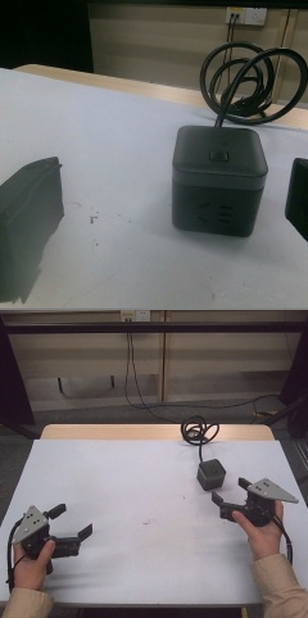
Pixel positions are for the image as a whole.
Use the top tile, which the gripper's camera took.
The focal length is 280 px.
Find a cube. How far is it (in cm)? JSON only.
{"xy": [220, 180], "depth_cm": 17.2}
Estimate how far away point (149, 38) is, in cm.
150.4
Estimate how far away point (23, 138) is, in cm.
32.4
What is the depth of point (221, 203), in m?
0.181
